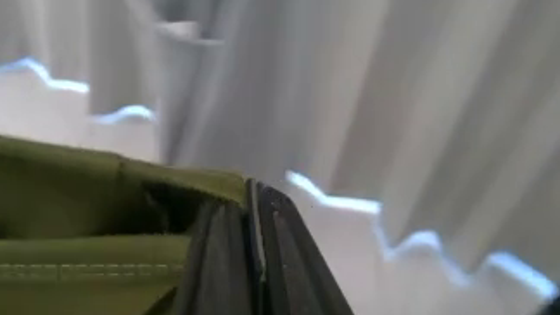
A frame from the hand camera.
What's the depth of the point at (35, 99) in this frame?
Roughly 148.5 centimeters from the viewpoint.
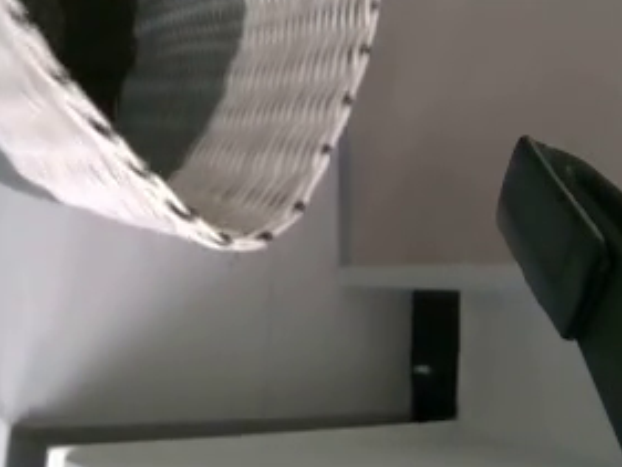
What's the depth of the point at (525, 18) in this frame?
Roughly 106.2 centimeters from the viewpoint.
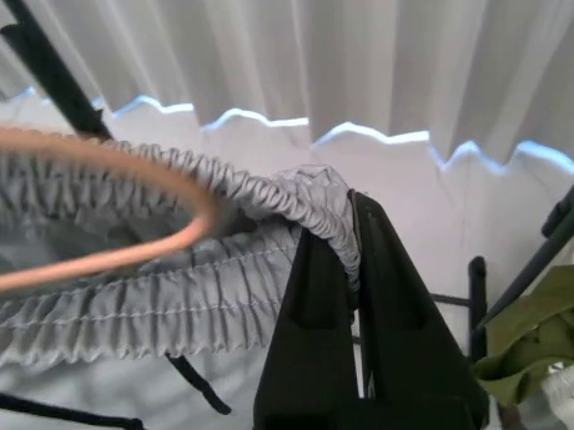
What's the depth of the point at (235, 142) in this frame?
Roughly 140.5 centimeters from the viewpoint.
